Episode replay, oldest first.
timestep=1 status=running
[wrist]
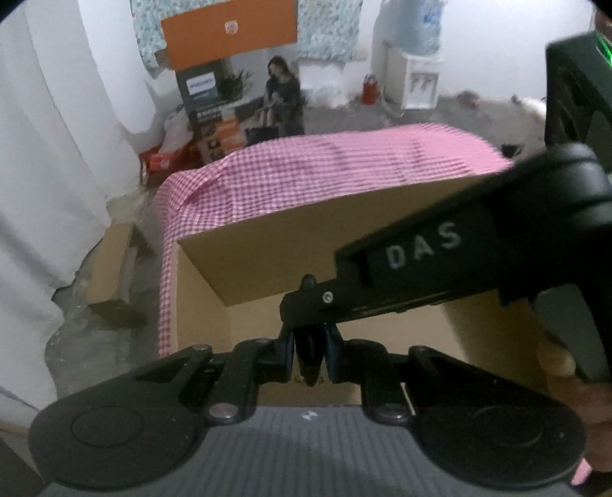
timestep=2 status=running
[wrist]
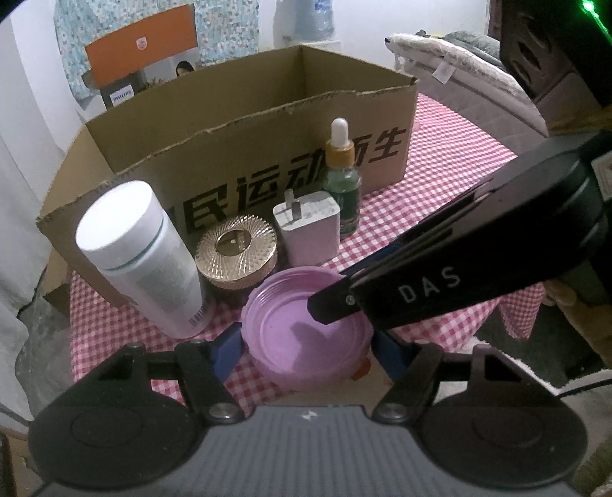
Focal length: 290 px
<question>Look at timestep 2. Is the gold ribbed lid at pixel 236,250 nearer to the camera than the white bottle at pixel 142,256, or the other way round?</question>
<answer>white bottle</answer>
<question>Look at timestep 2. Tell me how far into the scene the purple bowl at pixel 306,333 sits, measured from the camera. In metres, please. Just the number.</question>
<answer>0.153</answer>
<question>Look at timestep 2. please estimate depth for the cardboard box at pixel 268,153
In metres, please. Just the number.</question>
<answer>0.183</answer>
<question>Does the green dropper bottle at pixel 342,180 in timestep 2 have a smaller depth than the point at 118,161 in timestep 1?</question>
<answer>yes</answer>
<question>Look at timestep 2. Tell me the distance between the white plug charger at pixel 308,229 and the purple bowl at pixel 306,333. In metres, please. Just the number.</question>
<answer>0.072</answer>
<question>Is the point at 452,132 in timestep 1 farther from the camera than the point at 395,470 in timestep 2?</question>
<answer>yes</answer>
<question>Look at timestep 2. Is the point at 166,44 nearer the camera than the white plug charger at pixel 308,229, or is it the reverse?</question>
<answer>white plug charger at pixel 308,229</answer>
